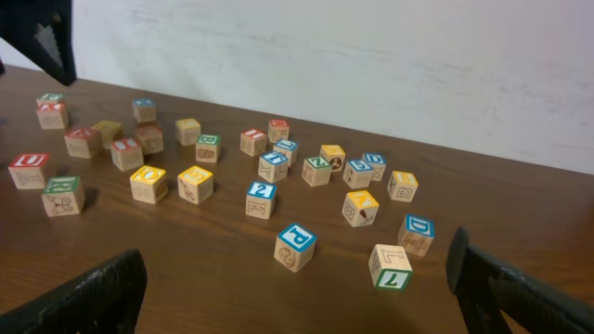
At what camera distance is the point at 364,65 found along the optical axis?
55.9 cm

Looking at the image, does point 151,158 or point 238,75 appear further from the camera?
point 238,75

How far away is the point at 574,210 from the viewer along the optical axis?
483mm

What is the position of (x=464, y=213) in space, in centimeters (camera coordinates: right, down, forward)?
(24.4, 6.9, 42.8)

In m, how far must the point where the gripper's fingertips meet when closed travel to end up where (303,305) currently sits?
0.200

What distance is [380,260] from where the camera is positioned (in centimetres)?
29.1

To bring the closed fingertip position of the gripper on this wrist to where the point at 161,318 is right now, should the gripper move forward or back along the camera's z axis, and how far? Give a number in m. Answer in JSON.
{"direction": "forward", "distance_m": 0.148}

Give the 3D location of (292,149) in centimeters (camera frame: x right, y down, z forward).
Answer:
(-0.2, -2.4, 44.9)

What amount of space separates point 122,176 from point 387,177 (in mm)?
383

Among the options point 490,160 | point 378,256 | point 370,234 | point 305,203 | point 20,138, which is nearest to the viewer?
point 378,256

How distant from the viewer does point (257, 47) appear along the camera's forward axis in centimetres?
57.0

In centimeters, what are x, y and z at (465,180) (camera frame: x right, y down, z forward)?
(29.3, 2.5, 51.4)

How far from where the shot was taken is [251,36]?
0.561 m

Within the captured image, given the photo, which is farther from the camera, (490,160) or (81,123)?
(490,160)

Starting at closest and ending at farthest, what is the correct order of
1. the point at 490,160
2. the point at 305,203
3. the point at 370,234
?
the point at 370,234
the point at 305,203
the point at 490,160

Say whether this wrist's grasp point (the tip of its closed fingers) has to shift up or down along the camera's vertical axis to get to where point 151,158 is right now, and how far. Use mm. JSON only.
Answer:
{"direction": "up", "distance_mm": 46}

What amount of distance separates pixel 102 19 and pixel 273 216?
54.0cm

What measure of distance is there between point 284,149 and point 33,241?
30.0cm

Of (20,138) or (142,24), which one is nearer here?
(20,138)

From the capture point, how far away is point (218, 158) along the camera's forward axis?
45.0cm

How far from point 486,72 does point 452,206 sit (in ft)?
0.891

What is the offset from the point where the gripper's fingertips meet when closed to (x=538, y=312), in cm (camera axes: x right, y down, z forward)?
(5.1, -0.4, -3.2)

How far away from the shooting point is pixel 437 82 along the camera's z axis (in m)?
0.556

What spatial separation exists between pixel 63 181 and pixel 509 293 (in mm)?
387

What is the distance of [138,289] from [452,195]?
0.479m

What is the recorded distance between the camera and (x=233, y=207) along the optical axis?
370 mm

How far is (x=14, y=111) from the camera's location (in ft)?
1.605
